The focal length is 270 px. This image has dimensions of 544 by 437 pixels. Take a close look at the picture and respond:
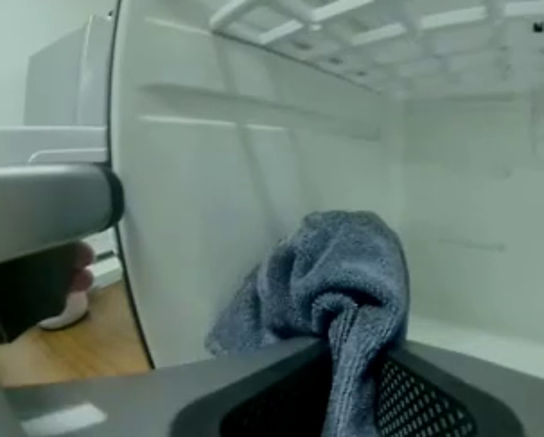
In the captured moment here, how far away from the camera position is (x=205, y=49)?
0.111 m

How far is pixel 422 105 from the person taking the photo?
0.192 metres

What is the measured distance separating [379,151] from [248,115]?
5.04 inches

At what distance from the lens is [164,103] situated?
0.106m

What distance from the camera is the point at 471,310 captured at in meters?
0.186

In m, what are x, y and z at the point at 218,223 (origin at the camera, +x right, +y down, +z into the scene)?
(-0.025, 0.002, 0.128)

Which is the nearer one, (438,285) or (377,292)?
(377,292)

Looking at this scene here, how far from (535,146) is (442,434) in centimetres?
19.8

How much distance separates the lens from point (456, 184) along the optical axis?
0.183 m

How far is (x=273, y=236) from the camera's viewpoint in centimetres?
14.9

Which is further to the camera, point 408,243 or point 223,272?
point 408,243

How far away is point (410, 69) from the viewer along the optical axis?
14.1cm

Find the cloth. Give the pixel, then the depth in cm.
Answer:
[342,279], 9.8 cm

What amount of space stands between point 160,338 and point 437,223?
8.33 inches

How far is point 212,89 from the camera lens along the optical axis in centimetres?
11.7

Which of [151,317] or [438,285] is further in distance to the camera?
[438,285]

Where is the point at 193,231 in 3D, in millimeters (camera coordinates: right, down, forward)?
(-34, 5, 121)

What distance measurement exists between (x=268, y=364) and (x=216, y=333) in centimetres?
5.2
